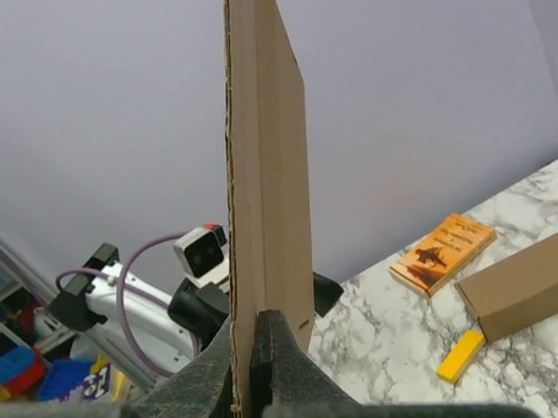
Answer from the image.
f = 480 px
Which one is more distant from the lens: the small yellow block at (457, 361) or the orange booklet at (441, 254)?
orange booklet
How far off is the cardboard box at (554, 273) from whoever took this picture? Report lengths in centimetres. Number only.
67.8
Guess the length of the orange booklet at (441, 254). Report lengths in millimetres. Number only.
176
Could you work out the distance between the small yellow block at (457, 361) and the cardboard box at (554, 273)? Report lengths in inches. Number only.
7.3
